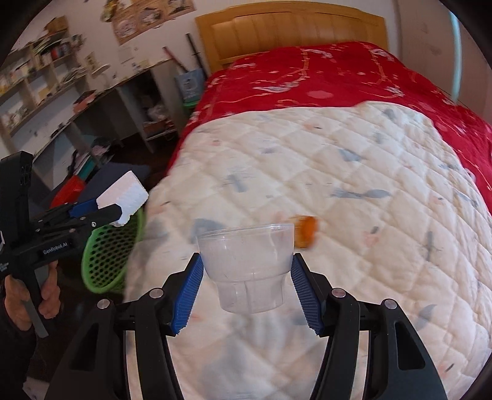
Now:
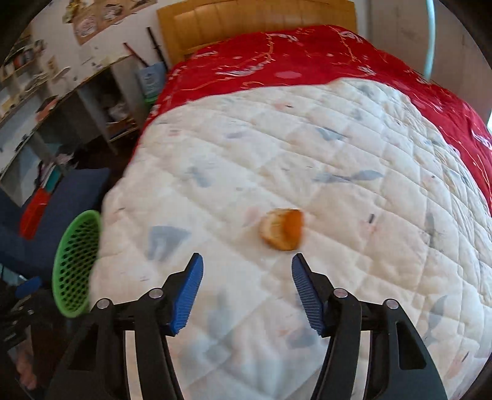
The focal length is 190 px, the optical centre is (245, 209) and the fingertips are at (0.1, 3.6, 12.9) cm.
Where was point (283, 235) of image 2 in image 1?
[301, 236]
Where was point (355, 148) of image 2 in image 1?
[370, 169]
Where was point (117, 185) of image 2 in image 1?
[162, 182]
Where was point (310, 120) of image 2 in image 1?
[334, 141]
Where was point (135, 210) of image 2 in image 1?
[180, 205]
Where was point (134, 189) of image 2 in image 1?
[179, 187]
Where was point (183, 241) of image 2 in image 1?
[220, 232]
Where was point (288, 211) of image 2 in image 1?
[306, 217]
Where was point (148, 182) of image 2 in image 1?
[192, 183]
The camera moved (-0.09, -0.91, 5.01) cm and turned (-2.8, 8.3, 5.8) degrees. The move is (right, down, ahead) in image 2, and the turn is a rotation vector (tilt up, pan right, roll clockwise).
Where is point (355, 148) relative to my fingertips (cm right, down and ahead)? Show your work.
Same point in image 1: (370, 169)
Lens distortion: too large to triangulate
Depth by eye ≈ 23.8 cm
Right of the camera ≈ 16.4 cm
Down from the camera ≈ -9.1 cm
Offset = (right, down, depth) - fingertips = (16.4, -9.1, 23.8) - (0.1, 3.6, 12.9) = (16.3, -12.7, 10.9) cm
Would closing now pinch that exact spot? no
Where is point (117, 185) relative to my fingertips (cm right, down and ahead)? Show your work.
Same point in image 1: (162, 182)
Lens distortion: too large to triangulate
Depth by eye ≈ 25.8 cm
Right of the camera ≈ -21.0 cm
Down from the camera ≈ -4.0 cm
Offset = (right, down, depth) - fingertips = (-21.0, -4.0, 25.8) - (0.1, 3.6, 12.9) = (-21.1, -7.6, 12.9) cm
Would closing now pinch that exact spot? no
